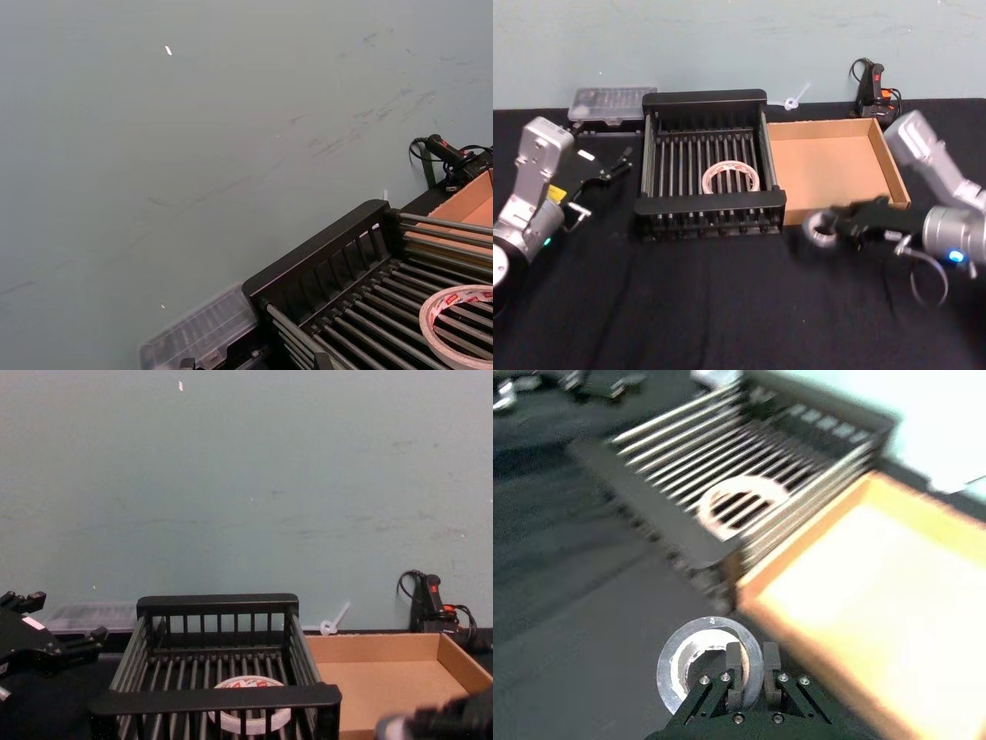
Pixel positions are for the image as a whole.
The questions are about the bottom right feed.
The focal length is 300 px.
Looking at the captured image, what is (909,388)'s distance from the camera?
1.149 ft

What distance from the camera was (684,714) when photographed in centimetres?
13.4

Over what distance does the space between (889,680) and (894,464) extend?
28.7 cm

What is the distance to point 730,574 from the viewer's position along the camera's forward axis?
0.224 meters

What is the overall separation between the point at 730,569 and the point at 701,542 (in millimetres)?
28

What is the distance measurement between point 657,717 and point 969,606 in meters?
0.281

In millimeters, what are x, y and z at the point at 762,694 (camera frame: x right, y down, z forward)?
(16, 103, 229)

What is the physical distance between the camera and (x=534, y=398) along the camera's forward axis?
1.810 ft

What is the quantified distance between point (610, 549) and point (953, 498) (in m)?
0.395

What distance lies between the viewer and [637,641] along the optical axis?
0.260 meters

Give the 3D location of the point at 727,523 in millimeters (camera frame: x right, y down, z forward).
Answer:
(-15, -39, 328)

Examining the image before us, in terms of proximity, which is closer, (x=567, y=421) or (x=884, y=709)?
(x=884, y=709)

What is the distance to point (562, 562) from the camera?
0.316 metres

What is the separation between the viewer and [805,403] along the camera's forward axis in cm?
34.7

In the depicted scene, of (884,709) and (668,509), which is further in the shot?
(668,509)

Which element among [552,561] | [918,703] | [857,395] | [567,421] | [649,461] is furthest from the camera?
[567,421]

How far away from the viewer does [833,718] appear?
13.3 cm

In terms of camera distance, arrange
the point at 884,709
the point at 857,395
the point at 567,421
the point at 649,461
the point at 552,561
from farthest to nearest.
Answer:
the point at 567,421 > the point at 857,395 > the point at 649,461 > the point at 552,561 > the point at 884,709

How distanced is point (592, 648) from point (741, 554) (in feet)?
0.505

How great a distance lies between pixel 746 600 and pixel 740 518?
0.112 meters

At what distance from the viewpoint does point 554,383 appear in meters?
0.314

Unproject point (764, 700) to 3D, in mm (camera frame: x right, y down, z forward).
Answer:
(17, 106, 227)
